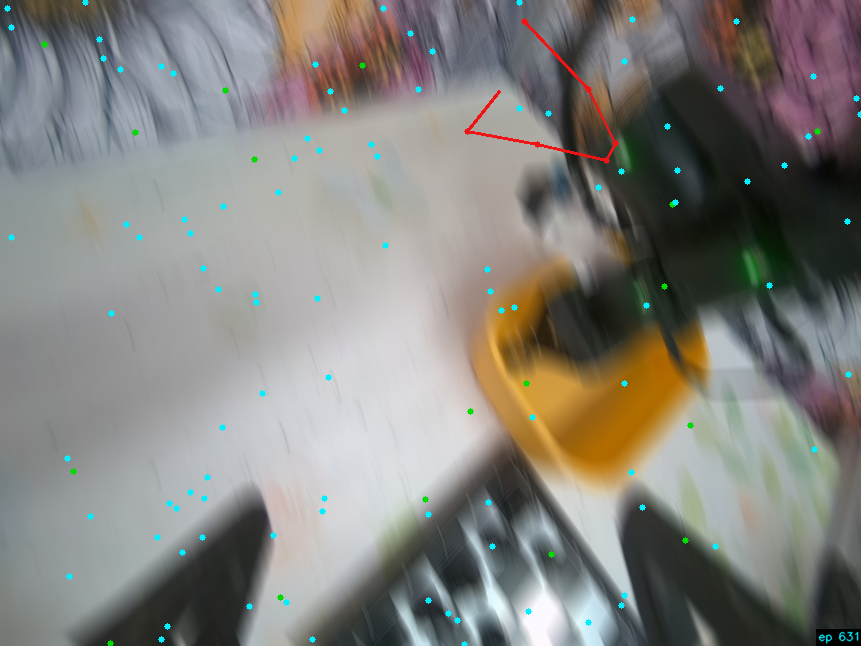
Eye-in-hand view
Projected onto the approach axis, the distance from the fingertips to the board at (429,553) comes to 10 centimetres.
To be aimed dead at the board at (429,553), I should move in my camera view down.
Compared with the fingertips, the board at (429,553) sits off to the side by 1 centimetre to the left.
